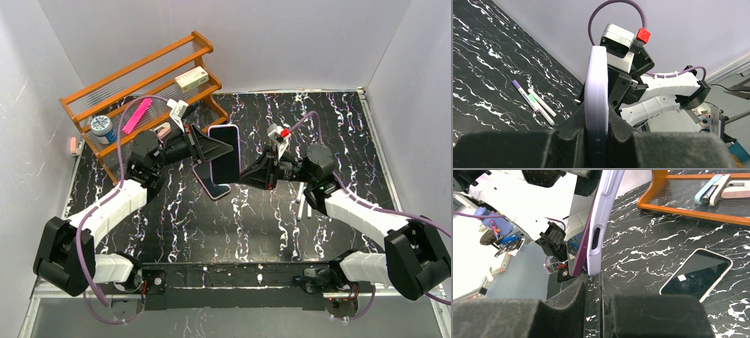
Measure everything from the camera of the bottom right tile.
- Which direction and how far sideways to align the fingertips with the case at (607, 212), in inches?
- Right by 0.5 in.
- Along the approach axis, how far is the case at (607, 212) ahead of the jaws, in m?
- ~0.007 m.
